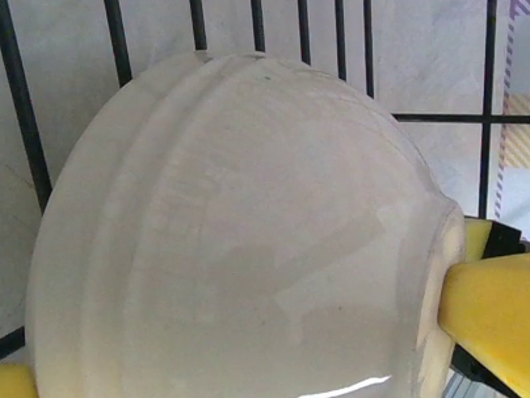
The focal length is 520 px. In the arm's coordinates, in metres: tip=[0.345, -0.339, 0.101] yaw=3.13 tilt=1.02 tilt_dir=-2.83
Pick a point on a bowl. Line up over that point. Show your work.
Bowl: pixel (242, 286)
Spot straight below the gripper: (291, 390)
Gap right in the image: about -0.008 m
Gap up in the image: about 0.022 m
Image right, in the arm's axes = (cos(yaw), sin(yaw)) = (cos(3.13), sin(3.13)) = (-1.000, 0.012)
Image up, in the arm's axes = (-sin(yaw), cos(yaw)) = (-0.012, -1.000)
Move = gap right * image right + gap up * image up = -0.008 * (-1.000, 0.012) + 0.022 * (-0.012, -1.000) = (0.008, -0.022) m
Target = tip + move = (0.345, -0.339) + (0.008, -0.022) = (0.353, -0.361) m
Distance to move = sqrt(0.008^2 + (-0.022)^2) = 0.023 m
Lined up to begin with (within 0.02 m)? 0.023 >= 0.02, so no
